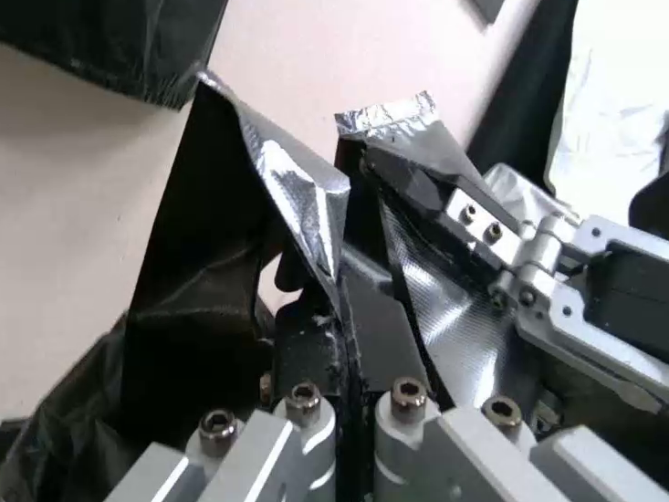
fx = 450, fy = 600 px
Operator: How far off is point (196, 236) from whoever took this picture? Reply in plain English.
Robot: Along the camera's viewing axis, point (196, 236) is 5.7 in out.
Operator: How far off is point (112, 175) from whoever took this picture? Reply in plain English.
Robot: Along the camera's viewing axis, point (112, 175) is 17.6 in out.
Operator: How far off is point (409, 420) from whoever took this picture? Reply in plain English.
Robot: Along the camera's viewing axis, point (409, 420) is 4.0 in out.
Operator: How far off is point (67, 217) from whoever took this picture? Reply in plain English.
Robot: Along the camera's viewing axis, point (67, 217) is 17.0 in out.
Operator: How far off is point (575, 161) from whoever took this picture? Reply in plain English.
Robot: Along the camera's viewing axis, point (575, 161) is 37.5 in out.
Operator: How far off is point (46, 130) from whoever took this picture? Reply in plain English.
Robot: Along the camera's viewing axis, point (46, 130) is 15.2 in out.
